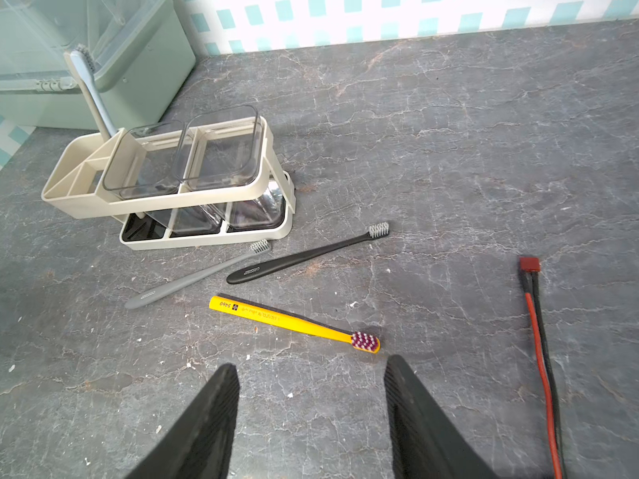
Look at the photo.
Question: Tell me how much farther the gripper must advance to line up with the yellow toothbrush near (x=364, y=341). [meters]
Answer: Roughly 0.106 m

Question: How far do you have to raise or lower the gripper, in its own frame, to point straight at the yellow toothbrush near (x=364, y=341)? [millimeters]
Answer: Down 95 mm

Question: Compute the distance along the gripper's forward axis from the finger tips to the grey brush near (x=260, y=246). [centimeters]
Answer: Roughly 20.2 cm

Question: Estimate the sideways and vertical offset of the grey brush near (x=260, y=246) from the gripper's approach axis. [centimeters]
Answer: Left 5.4 cm, down 6.2 cm

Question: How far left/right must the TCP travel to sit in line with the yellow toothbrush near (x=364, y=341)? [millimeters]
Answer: Right 49 mm

